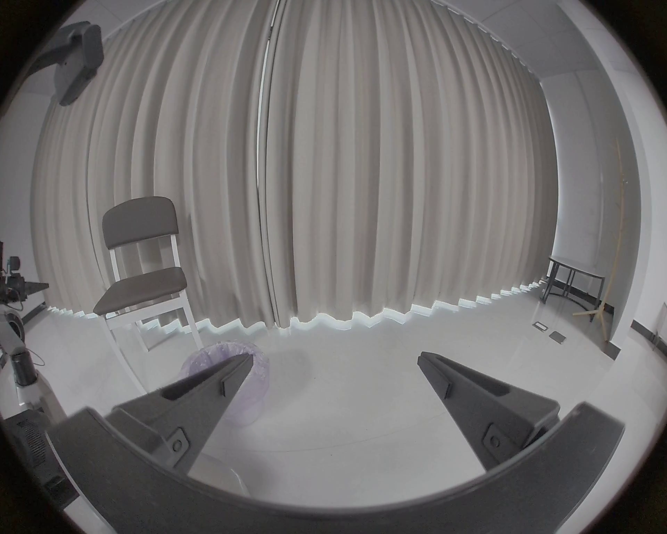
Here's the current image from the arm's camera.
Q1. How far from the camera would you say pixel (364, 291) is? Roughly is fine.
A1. Approximately 105 centimetres

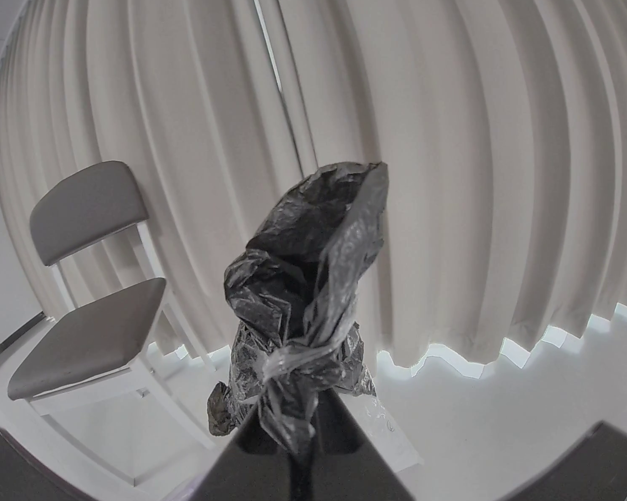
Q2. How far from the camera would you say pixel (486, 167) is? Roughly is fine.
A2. Approximately 37 centimetres

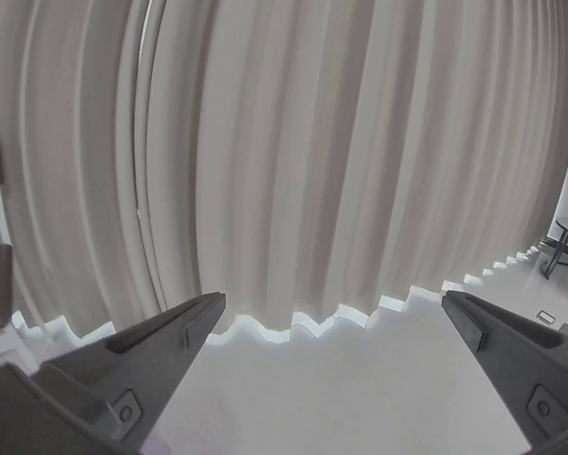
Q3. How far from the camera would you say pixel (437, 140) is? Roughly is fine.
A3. Approximately 74 centimetres

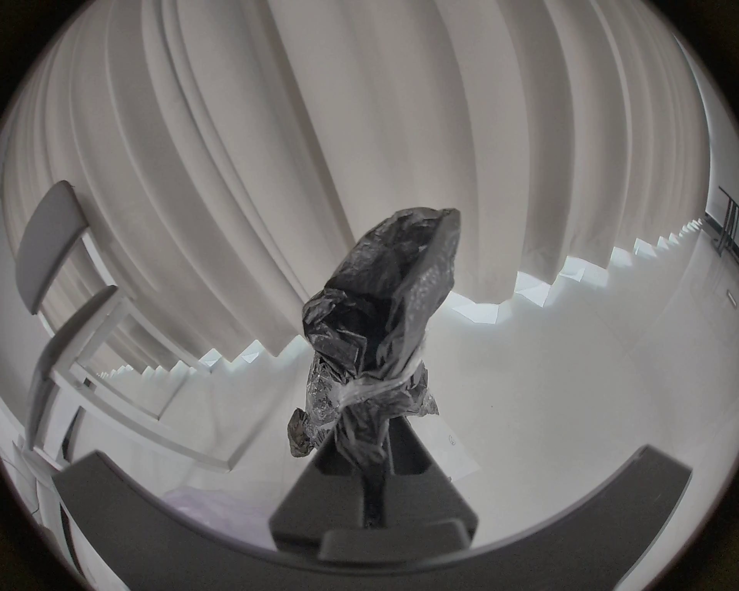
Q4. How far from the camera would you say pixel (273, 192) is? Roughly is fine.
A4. Approximately 25 centimetres

